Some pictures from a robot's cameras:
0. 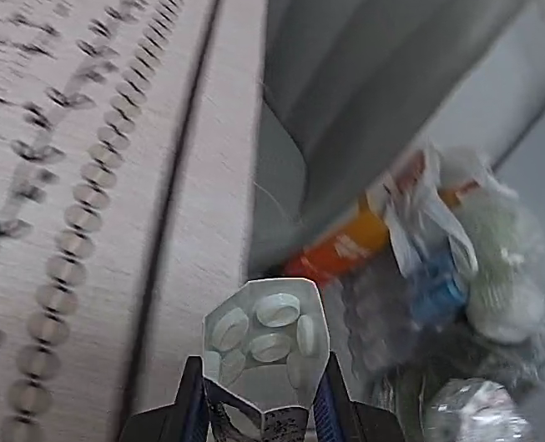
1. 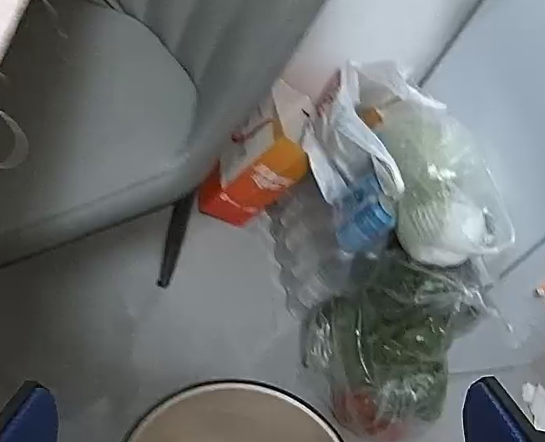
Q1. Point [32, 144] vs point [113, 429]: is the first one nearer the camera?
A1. Yep.

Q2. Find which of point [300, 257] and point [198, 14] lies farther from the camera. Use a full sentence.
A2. When point [300, 257] and point [198, 14] are compared by camera distance, the farther is point [300, 257].

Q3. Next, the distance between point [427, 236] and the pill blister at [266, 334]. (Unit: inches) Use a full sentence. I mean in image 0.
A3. Measured point to point, point [427, 236] and the pill blister at [266, 334] are 35.5 inches apart.

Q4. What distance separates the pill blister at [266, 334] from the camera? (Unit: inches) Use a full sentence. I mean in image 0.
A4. The pill blister at [266, 334] appears at a camera distance of 4.5 inches.

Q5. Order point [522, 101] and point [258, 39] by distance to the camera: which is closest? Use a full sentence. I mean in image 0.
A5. Of point [522, 101] and point [258, 39], the camera is closer to point [258, 39].

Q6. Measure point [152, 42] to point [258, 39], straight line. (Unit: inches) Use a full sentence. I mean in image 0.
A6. The real-world distance between point [152, 42] and point [258, 39] is approximately 3.1 inches.

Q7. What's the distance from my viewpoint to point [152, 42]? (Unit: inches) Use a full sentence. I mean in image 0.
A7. Point [152, 42] is at a depth of 10.7 inches.

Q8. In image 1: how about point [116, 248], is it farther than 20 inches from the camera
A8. Yep.

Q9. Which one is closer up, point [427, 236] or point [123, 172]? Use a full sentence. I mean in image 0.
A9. Of point [427, 236] and point [123, 172], the camera is closer to point [123, 172].

